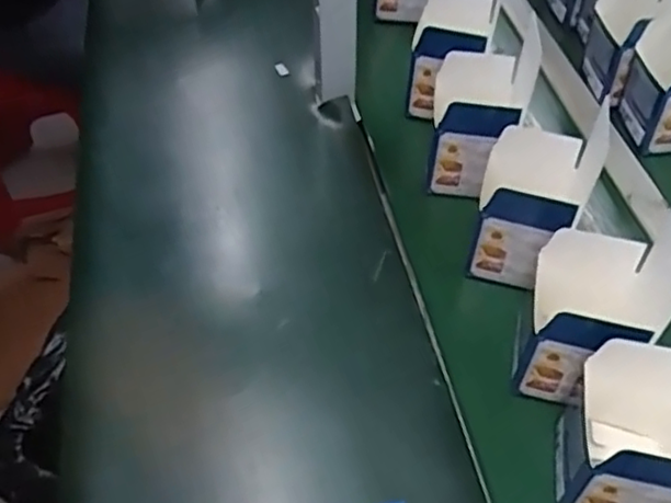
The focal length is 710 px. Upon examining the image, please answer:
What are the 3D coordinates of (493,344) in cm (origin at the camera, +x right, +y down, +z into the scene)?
(15.6, 9.1, 70.4)

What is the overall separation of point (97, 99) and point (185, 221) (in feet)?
0.724

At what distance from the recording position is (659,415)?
526mm

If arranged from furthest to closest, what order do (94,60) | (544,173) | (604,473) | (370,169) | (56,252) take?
(56,252) > (94,60) > (370,169) > (544,173) > (604,473)

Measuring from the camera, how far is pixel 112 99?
2.713ft

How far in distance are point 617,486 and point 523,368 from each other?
118 mm

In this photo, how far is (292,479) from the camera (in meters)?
0.593

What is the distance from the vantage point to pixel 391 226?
2.295 feet

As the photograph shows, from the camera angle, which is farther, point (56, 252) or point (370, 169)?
point (56, 252)

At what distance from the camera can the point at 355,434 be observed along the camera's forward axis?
23.70 inches

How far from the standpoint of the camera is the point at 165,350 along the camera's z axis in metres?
0.642

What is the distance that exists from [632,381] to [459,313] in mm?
233

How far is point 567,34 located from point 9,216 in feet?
4.086

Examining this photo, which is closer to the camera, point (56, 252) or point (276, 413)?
point (276, 413)

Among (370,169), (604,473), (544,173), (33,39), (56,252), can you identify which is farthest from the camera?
(56,252)

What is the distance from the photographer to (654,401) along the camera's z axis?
1.710 feet

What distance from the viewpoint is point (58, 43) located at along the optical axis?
4.071 feet

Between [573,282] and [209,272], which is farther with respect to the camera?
[209,272]

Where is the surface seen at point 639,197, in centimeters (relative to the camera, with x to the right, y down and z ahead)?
(31.3, -5.5, 72.3)

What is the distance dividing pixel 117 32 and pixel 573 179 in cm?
58.0

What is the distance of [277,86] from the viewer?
32.64 inches

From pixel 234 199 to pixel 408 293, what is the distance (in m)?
0.208

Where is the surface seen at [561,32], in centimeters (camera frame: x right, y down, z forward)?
(28.3, -27.3, 86.7)
